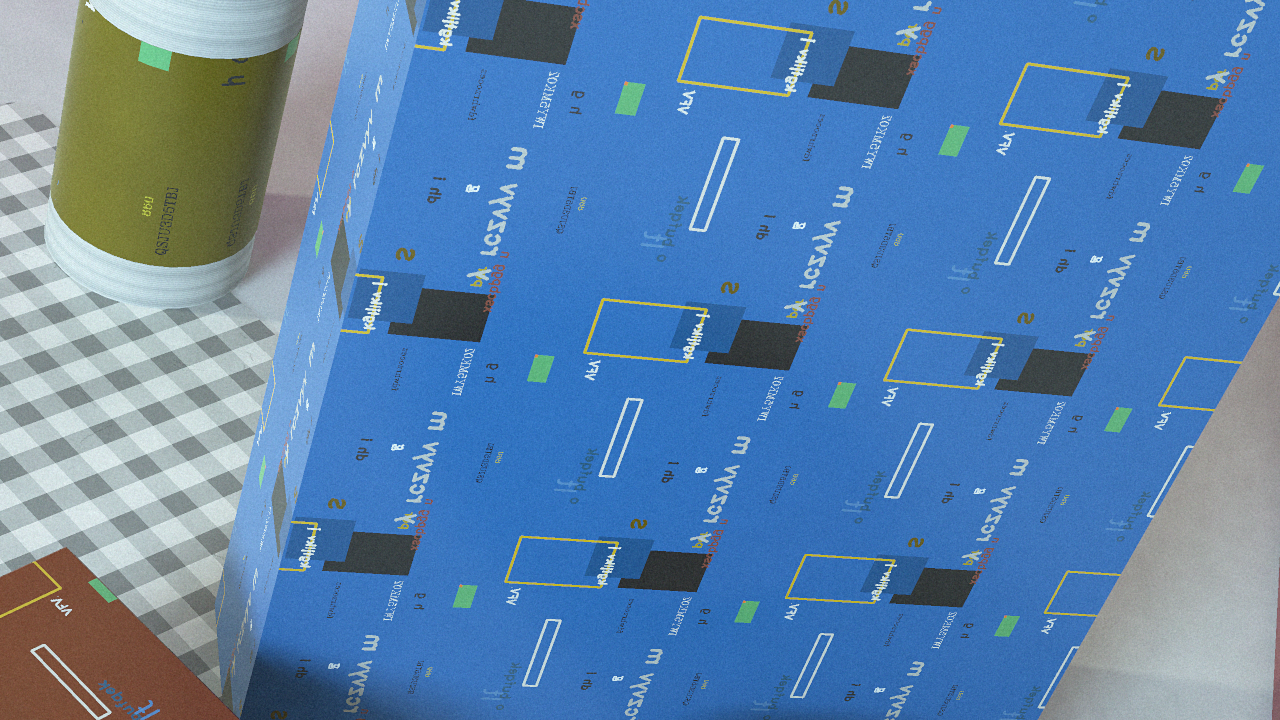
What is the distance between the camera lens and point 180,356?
637 mm

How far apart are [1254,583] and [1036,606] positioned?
0.170 meters

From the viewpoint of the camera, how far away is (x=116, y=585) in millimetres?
567

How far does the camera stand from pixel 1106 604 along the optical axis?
0.668 metres

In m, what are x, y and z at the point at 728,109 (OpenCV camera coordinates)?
(0.017, -0.047, 0.437)

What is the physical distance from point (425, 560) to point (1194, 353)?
0.564 ft

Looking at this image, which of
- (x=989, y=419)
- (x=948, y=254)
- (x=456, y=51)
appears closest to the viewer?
(x=456, y=51)

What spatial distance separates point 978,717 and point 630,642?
9.9 centimetres

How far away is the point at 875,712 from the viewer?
566 mm

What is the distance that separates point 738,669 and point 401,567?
0.091 metres

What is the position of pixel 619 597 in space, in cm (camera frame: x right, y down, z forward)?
(-0.5, 5.3, 52.1)

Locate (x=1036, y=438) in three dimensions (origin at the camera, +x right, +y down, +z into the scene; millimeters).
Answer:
(87, 17, 513)

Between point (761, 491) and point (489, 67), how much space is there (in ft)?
0.428

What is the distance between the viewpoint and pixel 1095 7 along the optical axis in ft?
1.436

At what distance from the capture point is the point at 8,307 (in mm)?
633

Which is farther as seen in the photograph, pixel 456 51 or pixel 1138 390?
pixel 1138 390

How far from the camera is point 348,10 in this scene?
79.9 cm

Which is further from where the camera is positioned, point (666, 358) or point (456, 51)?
point (666, 358)

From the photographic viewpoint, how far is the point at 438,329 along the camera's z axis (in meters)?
0.459

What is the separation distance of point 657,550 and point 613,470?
0.028m

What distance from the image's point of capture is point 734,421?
491 millimetres

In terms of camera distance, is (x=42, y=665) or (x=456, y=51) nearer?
(x=456, y=51)

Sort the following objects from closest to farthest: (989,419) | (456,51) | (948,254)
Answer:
(456,51) < (948,254) < (989,419)
